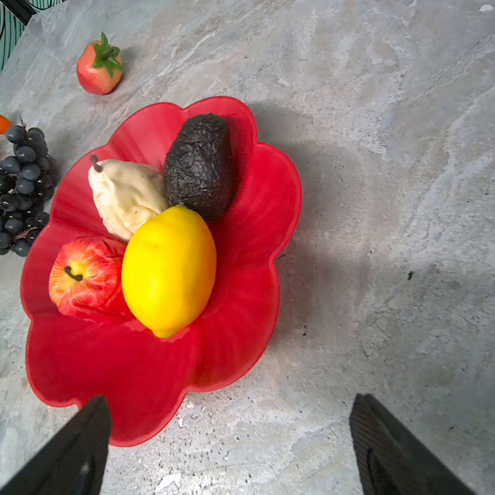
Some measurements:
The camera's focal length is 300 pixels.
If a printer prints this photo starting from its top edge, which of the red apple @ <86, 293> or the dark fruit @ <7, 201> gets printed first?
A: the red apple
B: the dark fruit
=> B
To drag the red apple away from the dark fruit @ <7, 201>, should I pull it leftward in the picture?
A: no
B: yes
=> A
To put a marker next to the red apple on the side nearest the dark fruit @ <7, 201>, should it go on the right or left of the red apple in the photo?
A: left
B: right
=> A
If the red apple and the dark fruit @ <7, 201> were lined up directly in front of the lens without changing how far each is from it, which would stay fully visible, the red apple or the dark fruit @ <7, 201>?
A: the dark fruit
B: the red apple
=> B
